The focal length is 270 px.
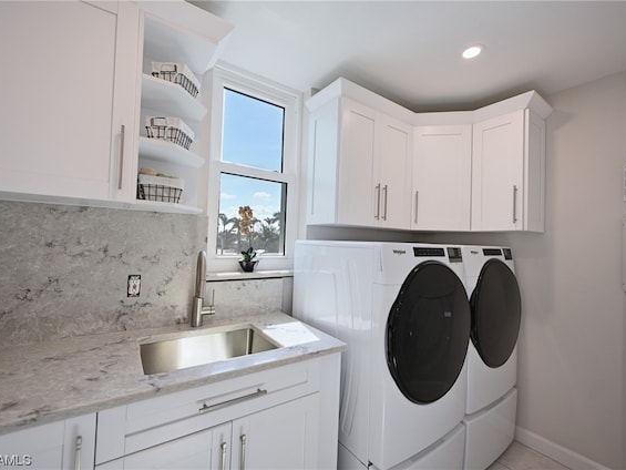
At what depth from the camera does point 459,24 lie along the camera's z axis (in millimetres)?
1367

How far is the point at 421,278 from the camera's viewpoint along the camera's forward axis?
1.36 m

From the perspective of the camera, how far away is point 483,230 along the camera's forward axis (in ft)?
6.34

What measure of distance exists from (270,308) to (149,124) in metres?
1.26

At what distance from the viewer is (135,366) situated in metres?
1.01

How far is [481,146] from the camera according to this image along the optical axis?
6.43ft

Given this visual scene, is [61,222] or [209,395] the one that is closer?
[209,395]

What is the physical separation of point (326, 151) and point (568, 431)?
8.11 feet

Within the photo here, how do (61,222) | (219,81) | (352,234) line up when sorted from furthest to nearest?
(352,234) > (219,81) > (61,222)

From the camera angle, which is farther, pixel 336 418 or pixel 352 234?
pixel 352 234

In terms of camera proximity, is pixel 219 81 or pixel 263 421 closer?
pixel 263 421

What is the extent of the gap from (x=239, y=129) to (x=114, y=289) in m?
1.27

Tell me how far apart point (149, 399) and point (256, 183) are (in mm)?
1430

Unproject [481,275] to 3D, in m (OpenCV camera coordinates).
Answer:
(1.02, 0.25, 1.65)

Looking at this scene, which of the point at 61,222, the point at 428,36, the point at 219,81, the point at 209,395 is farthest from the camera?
the point at 219,81

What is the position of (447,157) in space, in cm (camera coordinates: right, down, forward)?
(100, -58, 203)

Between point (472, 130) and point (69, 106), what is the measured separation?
232 centimetres

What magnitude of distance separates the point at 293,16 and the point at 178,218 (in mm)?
1212

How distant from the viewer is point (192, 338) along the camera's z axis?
1448mm

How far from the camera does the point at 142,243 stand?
1421 mm

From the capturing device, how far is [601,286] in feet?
5.64

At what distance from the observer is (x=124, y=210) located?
1362 millimetres

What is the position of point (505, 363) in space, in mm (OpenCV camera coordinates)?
(1300, 863, 1837)
